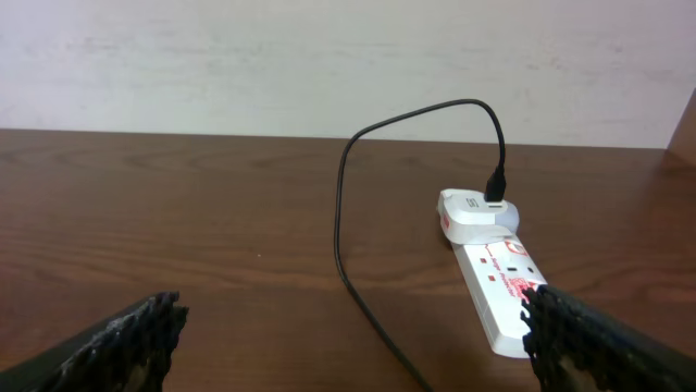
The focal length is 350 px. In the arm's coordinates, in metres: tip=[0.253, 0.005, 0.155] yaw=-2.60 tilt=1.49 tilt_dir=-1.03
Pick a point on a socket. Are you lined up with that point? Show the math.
Socket: pixel (502, 288)
Going straight down, the gripper lands: below the image
Error right in the image ≈ 0.133 m
Error up in the image ≈ 0.153 m
Image right, in the arm's axes = (cos(yaw), sin(yaw)) = (cos(-2.60), sin(-2.60)) = (-0.857, -0.516)
Image up, in the arm's axes = (-sin(yaw), cos(yaw)) = (0.516, -0.857)
Move = error right · image right + error up · image up = 0.133 · (-0.857, -0.516) + 0.153 · (0.516, -0.857) = (-0.035, -0.200) m
Target = tip + move = (0.253, 0.005) + (-0.035, -0.200) = (0.218, -0.195) m
Length of the move = √((-0.035)² + (-0.200)²) = 0.203 m
Lined up (within 0.02 m)? 0.203 ≥ 0.02, so no
